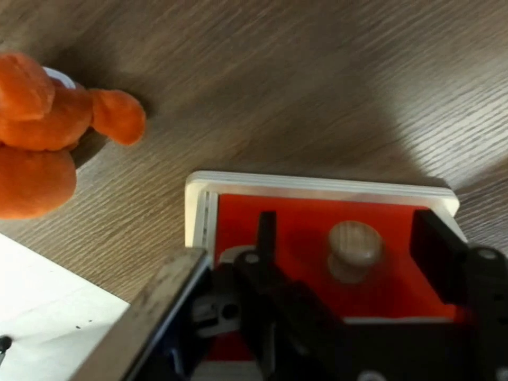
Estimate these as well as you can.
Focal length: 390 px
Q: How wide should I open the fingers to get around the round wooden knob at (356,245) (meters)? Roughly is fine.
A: 0.02 m
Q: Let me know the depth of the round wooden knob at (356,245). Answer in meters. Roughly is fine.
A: 0.16 m
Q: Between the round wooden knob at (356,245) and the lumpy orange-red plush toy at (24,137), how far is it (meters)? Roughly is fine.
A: 0.13 m
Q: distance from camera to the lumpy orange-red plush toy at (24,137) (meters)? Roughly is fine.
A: 0.14 m
